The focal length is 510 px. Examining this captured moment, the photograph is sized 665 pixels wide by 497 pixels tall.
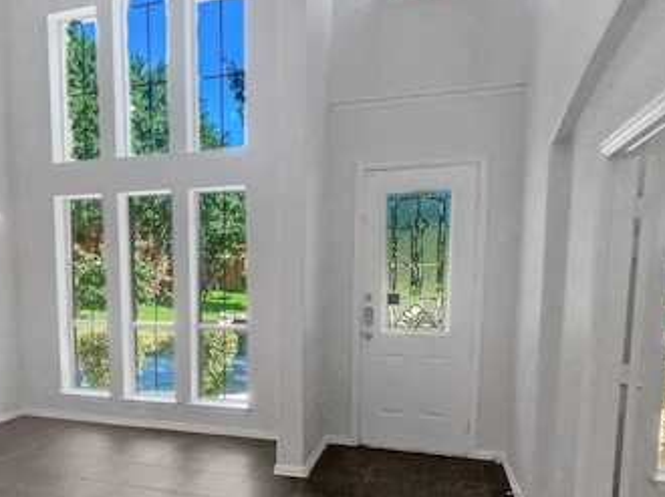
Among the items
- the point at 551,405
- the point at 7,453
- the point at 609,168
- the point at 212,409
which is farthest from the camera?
the point at 212,409

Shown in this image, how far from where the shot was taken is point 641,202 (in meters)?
2.53

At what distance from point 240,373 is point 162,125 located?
259cm

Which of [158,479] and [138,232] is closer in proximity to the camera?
[158,479]

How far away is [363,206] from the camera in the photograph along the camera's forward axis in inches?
178

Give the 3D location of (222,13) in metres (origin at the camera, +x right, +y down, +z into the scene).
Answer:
(-1.10, -2.15, 5.13)

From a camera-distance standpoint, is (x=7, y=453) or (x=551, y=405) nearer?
(x=551, y=405)

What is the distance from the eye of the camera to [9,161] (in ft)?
16.8

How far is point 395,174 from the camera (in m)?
4.53

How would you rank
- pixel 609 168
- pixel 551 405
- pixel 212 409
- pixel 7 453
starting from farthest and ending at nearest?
pixel 212 409, pixel 7 453, pixel 551 405, pixel 609 168

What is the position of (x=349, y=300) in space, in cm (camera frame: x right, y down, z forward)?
(11, 50, 448)

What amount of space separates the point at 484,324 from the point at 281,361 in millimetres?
1722

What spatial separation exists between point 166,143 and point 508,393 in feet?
12.8

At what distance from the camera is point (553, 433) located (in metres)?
3.01

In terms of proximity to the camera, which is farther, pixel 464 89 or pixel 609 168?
pixel 464 89

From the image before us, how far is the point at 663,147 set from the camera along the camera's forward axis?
355 cm

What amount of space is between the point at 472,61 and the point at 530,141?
91 cm

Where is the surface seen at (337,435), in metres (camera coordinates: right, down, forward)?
(0.02, 1.73, 4.42)

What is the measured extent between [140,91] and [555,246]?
13.6ft

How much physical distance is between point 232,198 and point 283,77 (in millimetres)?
1414

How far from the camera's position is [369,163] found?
4.55 meters

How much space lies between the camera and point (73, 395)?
4880 mm

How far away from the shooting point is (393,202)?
14.9 feet
